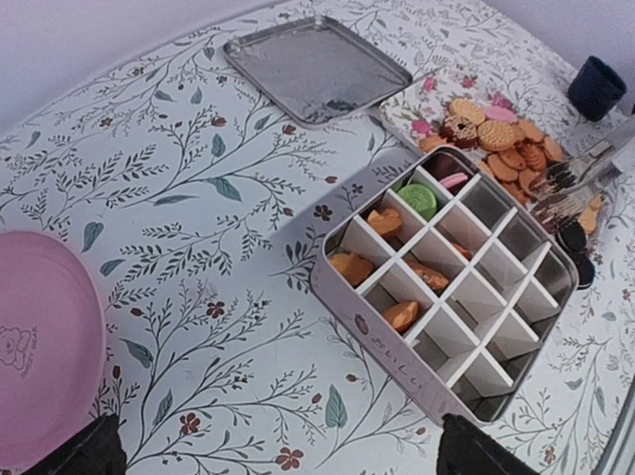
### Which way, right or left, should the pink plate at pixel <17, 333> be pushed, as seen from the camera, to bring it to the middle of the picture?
Right.

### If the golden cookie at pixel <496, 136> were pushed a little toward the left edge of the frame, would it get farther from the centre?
No.

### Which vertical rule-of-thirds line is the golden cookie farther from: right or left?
Left.

